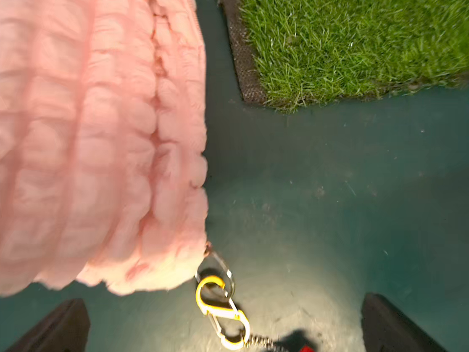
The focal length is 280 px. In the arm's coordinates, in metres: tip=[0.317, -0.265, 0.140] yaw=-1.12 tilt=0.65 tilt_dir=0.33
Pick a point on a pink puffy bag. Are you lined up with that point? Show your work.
Pink puffy bag: at (54, 165)
Spot straight below the gripper: (210, 238)
Gap right in the picture ≈ -0.082 m
Gap up in the picture ≈ 0.044 m
Picture right, in the arm's axes = (cos(yaw), sin(yaw)) = (cos(-1.12), sin(-1.12)) = (0.436, -0.900)
Picture up, in the arm's axes = (-sin(yaw), cos(yaw)) = (0.900, 0.436)
Move = gap right × picture right + gap up × picture up = -0.082 × (0.436, -0.900) + 0.044 × (0.900, 0.436) = (0.004, 0.093) m
Goal = tip + move = (0.317, -0.265) + (0.004, 0.093) = (0.321, -0.172) m
Length of the move = √(0.004² + 0.093²) = 0.093 m
Lined up (within 0.02 m)? 0.093 ≥ 0.02, so no
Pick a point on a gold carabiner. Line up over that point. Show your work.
Gold carabiner: at (211, 311)
Spot straight below the gripper: (210, 238)
Gap right in the picture ≈ 0.001 m
Gap up in the picture ≈ -0.047 m
Picture right, in the arm's axes = (cos(yaw), sin(yaw)) = (cos(-1.12), sin(-1.12)) = (0.436, -0.900)
Picture up, in the arm's axes = (-sin(yaw), cos(yaw)) = (0.900, 0.436)
Move = gap right × picture right + gap up × picture up = 0.001 × (0.436, -0.900) + (-0.047) × (0.900, 0.436) = (-0.042, -0.021) m
Goal = tip + move = (0.317, -0.265) + (-0.042, -0.021) = (0.275, -0.286) m
Length of the move = √((-0.042)² + (-0.021)²) = 0.047 m
Lined up to begin with (within 0.02 m)? 0.047 ≥ 0.02, so no
